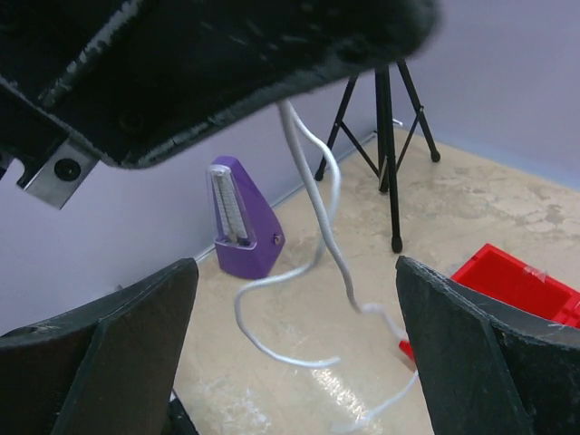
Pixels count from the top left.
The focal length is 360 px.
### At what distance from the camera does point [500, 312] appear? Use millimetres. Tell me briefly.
Roughly 86 mm.

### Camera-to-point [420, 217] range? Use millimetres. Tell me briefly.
644 mm, roughly.

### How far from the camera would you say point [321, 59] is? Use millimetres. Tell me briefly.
48 mm from the camera.

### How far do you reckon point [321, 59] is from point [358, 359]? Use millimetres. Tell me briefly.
~490 mm

